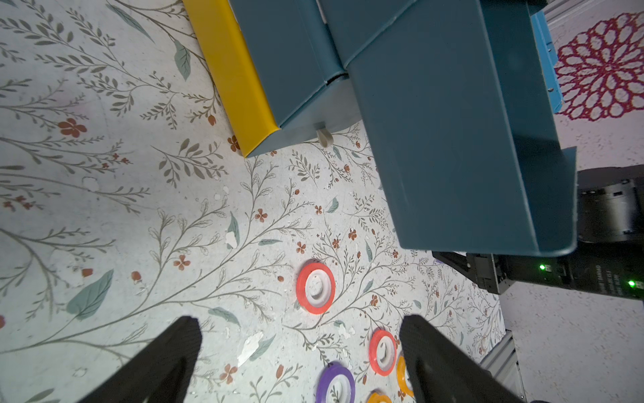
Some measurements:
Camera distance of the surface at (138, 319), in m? 0.176 m
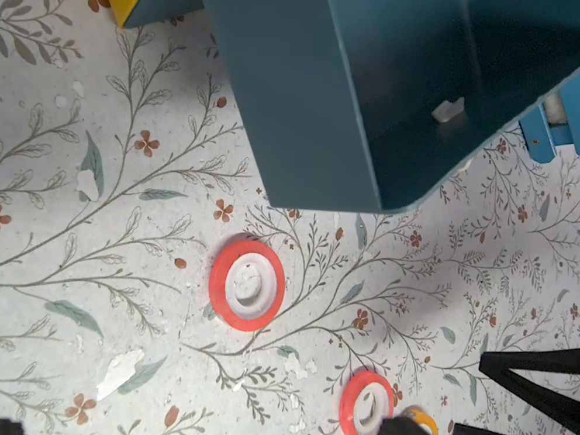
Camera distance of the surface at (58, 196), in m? 0.184 m
